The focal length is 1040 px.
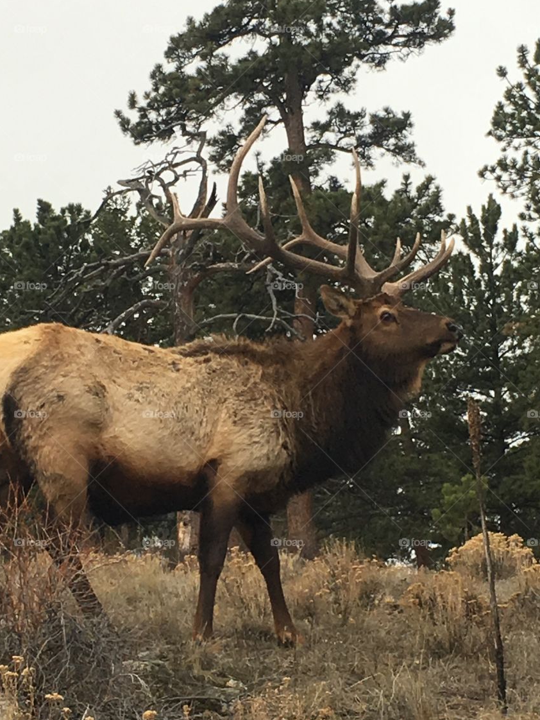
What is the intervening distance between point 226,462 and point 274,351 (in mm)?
1060

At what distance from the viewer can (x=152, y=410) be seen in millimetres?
6304

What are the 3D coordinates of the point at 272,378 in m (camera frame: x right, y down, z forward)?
(0.01, 0.12, 6.84)

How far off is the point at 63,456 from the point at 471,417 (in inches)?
93.9

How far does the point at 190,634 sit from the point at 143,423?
4.25 ft

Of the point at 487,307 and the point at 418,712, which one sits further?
the point at 487,307

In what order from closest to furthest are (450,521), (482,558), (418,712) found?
(418,712)
(482,558)
(450,521)

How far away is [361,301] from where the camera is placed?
23.8 feet

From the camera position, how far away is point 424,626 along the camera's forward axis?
634cm

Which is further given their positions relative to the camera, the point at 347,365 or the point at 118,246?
the point at 118,246

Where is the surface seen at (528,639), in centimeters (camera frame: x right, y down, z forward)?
(158, 171, 636)

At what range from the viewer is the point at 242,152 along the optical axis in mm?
7020

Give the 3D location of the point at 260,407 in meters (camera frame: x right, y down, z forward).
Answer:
(-0.06, 0.30, 6.59)

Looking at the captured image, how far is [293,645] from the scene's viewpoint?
627cm

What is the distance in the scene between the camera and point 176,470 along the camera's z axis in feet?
20.6

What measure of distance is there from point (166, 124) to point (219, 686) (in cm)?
1264

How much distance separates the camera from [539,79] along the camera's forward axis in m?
16.3

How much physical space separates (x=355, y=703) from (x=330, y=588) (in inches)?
93.3

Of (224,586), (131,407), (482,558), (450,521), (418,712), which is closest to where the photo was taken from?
(418,712)

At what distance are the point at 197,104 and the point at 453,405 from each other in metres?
6.28

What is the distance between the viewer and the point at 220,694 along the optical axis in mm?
5054

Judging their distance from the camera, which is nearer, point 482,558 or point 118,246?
point 482,558

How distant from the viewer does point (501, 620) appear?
22.4 ft
